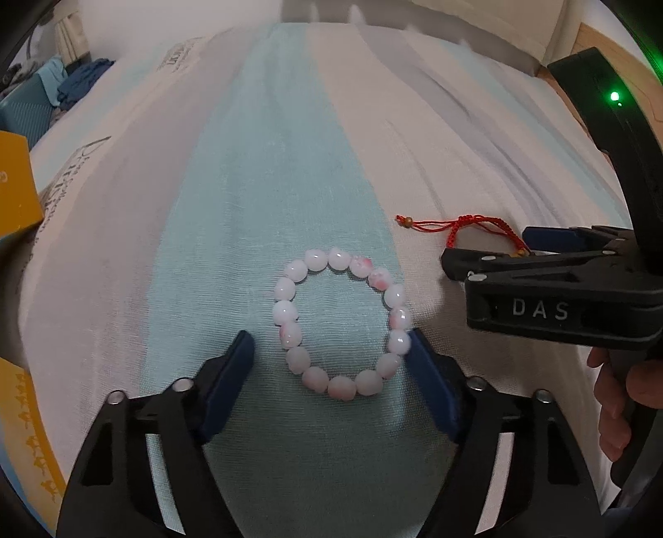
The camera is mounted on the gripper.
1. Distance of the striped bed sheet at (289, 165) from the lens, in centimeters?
18cm
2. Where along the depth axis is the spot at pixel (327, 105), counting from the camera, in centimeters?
25cm
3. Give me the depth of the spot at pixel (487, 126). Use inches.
11in
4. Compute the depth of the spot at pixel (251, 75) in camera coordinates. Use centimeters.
30cm
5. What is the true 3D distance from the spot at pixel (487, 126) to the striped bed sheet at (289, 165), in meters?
0.33m
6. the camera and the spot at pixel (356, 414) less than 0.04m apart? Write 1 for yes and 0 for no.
0
